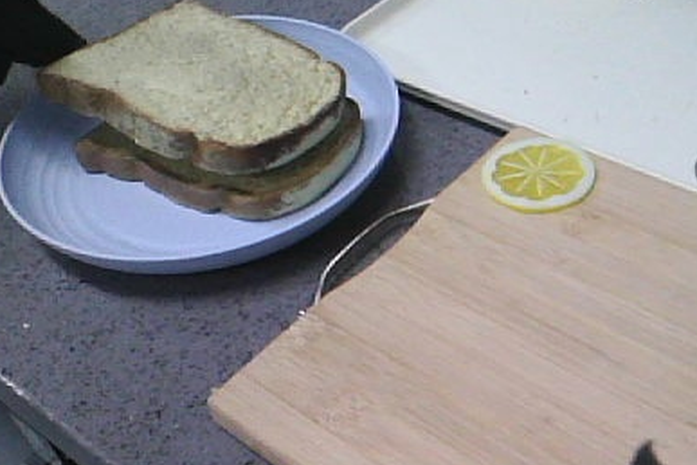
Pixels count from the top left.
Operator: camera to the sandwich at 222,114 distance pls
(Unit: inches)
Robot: 17.7 in
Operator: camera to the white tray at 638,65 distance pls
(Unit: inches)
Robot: 21.7 in
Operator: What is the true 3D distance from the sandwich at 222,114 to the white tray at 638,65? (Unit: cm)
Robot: 26.3 cm
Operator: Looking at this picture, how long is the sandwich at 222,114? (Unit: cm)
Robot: 16.3 cm
